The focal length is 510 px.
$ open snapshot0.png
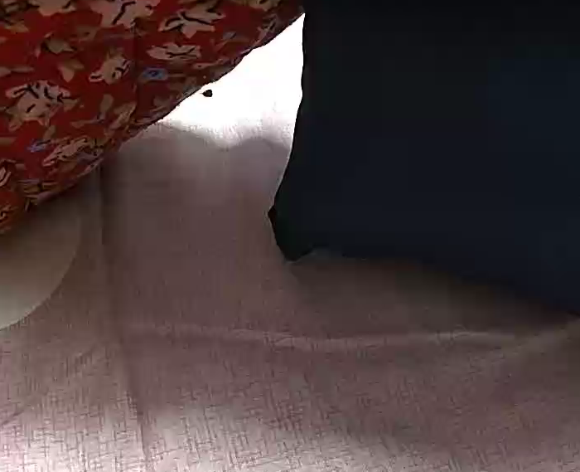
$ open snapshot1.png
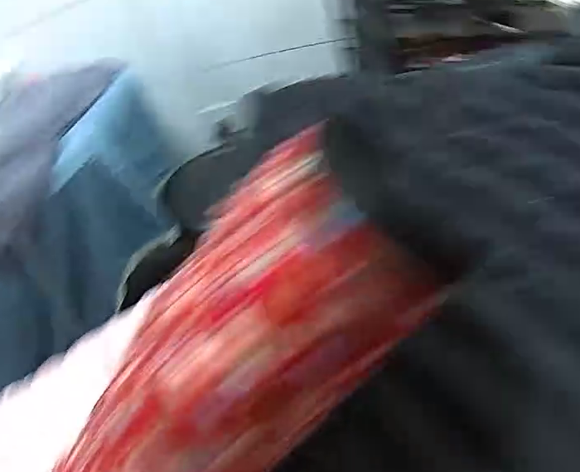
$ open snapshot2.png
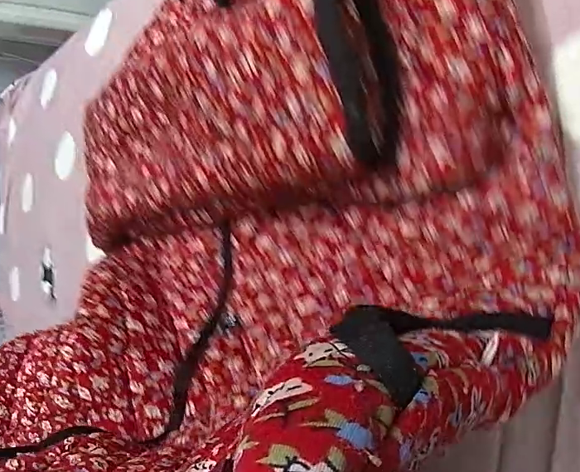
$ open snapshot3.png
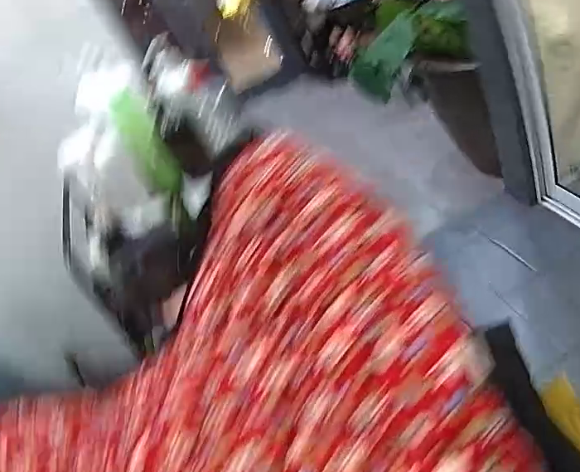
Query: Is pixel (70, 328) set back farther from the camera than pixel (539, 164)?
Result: no
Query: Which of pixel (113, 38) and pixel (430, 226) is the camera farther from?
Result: pixel (430, 226)
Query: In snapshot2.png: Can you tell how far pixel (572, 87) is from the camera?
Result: about 224 mm
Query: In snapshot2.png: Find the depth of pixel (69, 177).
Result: about 646 mm
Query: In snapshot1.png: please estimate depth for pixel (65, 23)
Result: about 1108 mm
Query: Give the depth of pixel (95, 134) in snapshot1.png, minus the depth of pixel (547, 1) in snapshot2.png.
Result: 579 mm
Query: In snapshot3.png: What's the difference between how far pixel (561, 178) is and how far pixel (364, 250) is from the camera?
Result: about 1530 mm
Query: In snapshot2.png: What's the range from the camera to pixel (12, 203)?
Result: about 865 mm
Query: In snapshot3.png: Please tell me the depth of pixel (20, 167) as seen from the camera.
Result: about 1164 mm
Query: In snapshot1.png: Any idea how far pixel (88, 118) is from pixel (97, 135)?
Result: about 46 mm
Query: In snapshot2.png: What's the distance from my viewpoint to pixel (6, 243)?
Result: about 899 mm
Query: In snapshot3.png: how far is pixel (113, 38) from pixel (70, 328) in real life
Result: about 803 mm
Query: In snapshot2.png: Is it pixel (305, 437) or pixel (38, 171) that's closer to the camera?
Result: pixel (305, 437)
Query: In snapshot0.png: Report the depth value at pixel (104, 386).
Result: about 128 mm
